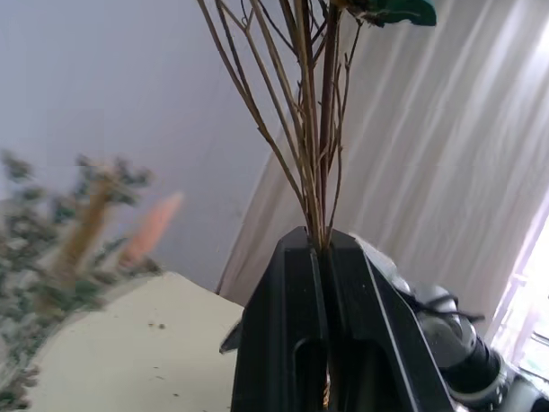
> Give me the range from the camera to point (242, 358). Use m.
The estimated depth of point (242, 358) from the camera is 0.062 m.
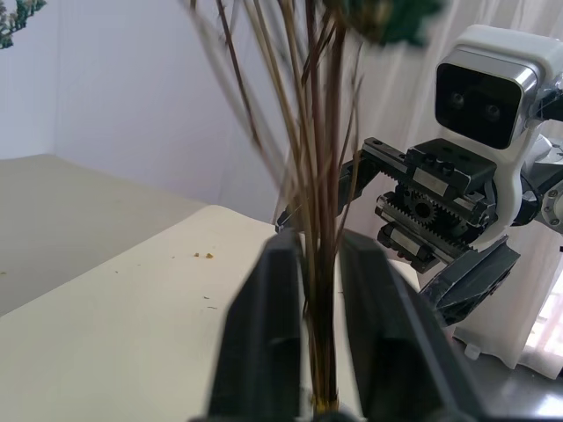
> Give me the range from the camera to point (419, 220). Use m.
The estimated depth of point (419, 220) from the camera is 0.192 m.
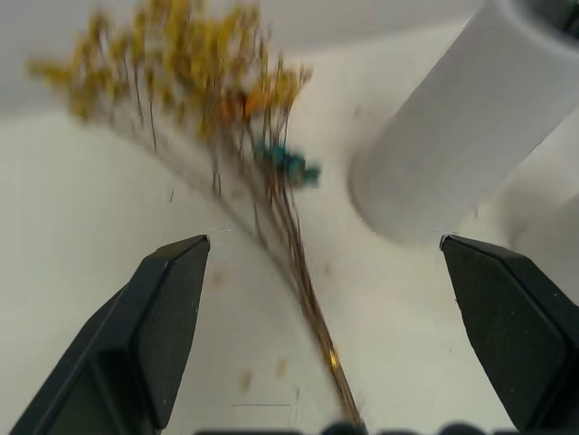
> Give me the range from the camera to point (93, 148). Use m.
The estimated depth of point (93, 148) from the camera is 0.235 m.
